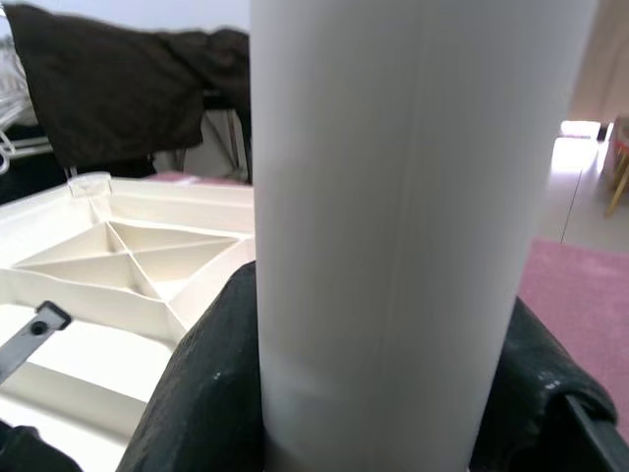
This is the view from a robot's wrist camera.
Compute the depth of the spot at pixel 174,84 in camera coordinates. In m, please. 0.900 m.
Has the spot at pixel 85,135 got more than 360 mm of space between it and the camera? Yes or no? Yes.
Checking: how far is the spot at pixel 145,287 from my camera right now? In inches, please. 12.7 in.
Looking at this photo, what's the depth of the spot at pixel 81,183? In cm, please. 46.5 cm.
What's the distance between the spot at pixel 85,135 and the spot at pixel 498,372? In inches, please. 36.6 in.
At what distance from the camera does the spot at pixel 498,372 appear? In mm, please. 60 mm.
